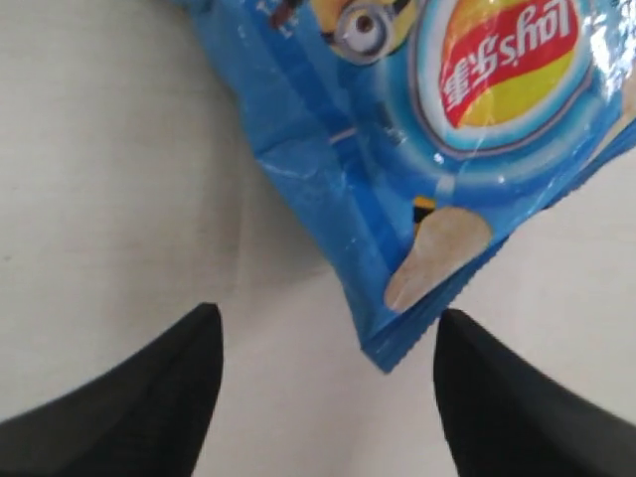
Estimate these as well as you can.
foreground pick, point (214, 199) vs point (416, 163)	point (416, 163)
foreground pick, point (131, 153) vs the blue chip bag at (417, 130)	the blue chip bag at (417, 130)
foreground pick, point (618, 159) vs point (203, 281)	point (203, 281)
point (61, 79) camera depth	119 millimeters
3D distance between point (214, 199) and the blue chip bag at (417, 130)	65 millimeters
